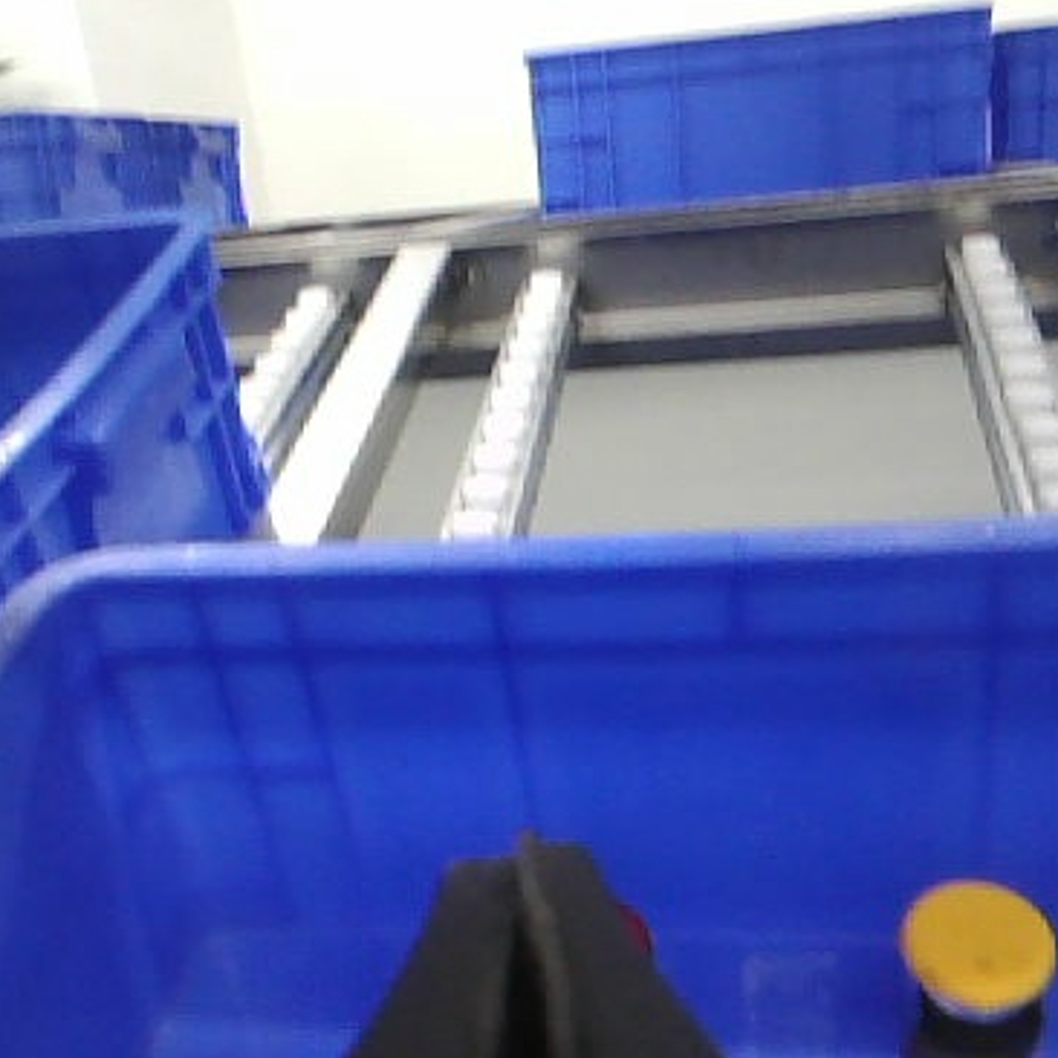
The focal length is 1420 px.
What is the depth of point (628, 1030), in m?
0.085
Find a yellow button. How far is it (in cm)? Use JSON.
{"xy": [978, 943], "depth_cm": 37.6}
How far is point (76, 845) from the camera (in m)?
0.437
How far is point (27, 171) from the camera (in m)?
1.521
